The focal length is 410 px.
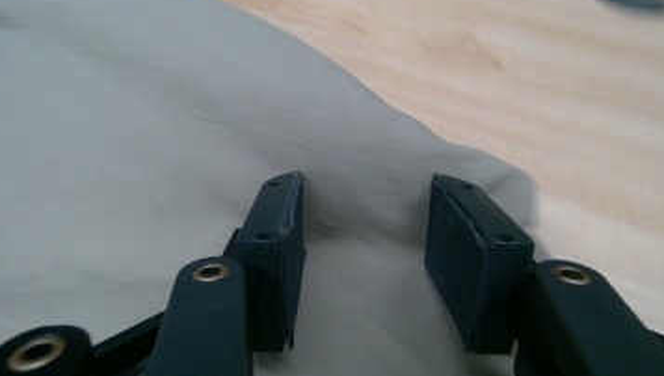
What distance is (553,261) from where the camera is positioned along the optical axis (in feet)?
0.250

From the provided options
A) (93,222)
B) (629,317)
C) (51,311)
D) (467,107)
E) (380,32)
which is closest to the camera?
(629,317)

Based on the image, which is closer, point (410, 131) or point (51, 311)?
point (51, 311)

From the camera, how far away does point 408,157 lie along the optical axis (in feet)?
0.467

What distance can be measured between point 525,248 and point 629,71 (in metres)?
0.153

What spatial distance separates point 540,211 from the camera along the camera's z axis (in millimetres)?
141

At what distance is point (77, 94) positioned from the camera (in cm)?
17.2

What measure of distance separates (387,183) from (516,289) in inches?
2.59

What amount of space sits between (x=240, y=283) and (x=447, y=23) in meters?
0.182

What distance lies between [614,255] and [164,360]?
13.9 centimetres

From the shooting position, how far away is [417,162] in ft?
0.462

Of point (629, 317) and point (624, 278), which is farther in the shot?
point (624, 278)

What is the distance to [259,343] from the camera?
8.2cm

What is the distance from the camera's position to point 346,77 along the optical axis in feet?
0.556

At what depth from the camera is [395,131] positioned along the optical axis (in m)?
0.152

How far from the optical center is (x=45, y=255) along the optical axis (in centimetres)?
13.4

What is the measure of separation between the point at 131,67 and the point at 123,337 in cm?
14.1

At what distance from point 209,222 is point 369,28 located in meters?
0.129

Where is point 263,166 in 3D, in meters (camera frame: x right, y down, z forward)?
(-0.026, -0.008, 0.151)

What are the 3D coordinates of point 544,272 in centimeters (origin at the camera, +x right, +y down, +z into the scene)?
(3.9, 1.5, 7.3)

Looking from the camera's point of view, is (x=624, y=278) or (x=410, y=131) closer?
(x=624, y=278)

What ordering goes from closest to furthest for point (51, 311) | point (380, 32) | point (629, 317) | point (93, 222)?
1. point (629, 317)
2. point (51, 311)
3. point (93, 222)
4. point (380, 32)

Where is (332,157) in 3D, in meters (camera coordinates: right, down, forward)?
(0.000, -0.011, 0.144)
